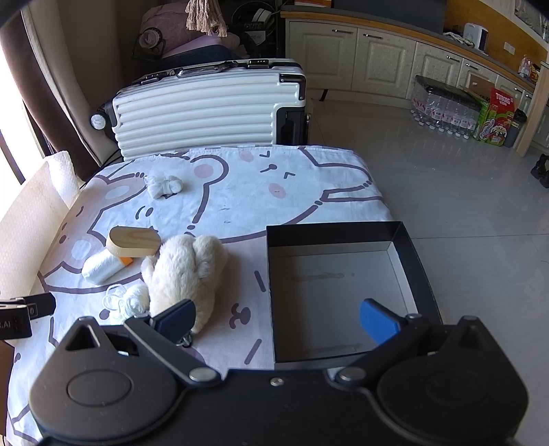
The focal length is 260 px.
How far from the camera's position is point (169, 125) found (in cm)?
52.1

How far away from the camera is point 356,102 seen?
1.265m

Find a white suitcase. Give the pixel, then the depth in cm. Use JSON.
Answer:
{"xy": [209, 110], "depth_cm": 50.7}

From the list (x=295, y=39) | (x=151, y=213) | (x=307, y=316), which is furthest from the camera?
(x=295, y=39)

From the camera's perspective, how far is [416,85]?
1080 millimetres

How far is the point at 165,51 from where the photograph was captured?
569mm

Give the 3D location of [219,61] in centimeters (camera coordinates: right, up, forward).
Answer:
(-16.2, 47.4, 55.4)

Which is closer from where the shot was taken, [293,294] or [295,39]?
[293,294]

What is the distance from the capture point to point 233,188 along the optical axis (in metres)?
0.490

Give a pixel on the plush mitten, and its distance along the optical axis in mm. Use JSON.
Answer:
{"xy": [187, 271], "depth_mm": 284}

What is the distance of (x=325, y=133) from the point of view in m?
1.000

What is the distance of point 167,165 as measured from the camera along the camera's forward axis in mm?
540

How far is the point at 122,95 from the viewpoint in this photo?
1.485 ft

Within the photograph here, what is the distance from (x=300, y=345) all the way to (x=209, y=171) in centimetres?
40.0

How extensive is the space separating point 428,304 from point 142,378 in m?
0.303

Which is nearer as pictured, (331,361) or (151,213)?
(331,361)

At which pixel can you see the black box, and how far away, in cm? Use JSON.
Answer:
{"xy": [401, 237], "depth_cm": 34.0}

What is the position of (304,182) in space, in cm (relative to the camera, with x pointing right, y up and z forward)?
(4.9, 11.2, 50.1)

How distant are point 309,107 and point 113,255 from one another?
0.535m

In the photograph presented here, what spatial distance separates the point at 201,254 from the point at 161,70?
66.2 centimetres
